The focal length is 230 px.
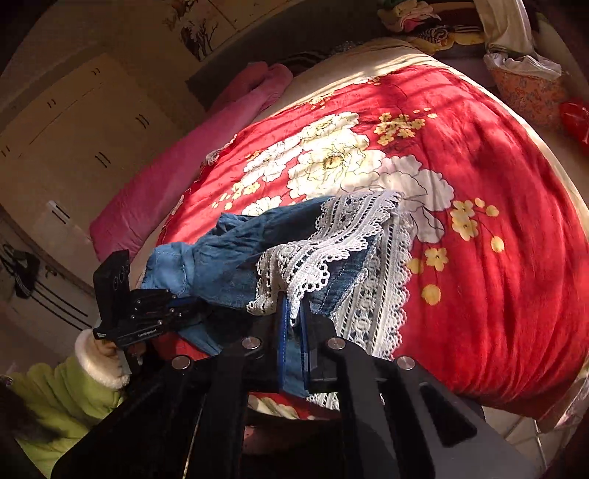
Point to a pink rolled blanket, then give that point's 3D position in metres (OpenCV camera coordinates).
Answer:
(191, 162), at (-0.399, -0.319, 0.795)

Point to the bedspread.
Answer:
(496, 184)

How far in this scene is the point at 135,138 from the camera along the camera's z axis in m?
2.054

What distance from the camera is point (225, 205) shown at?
470 mm

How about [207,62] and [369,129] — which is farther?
[207,62]

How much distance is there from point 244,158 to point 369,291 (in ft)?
1.750

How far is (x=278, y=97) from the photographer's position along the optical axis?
1024 millimetres

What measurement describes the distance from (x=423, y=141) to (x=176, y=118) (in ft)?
10.379

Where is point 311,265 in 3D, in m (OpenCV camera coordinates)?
(0.012, 0.015, 0.143)

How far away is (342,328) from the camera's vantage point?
0.184 meters

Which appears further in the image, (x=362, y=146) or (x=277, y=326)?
(x=362, y=146)

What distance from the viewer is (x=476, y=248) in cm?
15.4

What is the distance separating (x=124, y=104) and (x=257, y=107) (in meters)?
2.430

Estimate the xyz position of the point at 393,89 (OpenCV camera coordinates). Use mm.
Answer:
(239, -361, 403)

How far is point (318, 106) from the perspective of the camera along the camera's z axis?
22.32 inches

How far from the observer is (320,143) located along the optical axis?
1.330ft

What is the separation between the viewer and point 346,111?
0.440 m

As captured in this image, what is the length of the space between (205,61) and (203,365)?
2.743 m

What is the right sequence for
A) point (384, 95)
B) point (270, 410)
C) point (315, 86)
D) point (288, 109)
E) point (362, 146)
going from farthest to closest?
point (315, 86) > point (288, 109) > point (384, 95) > point (362, 146) > point (270, 410)

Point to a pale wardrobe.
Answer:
(66, 133)

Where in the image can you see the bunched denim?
(228, 254)
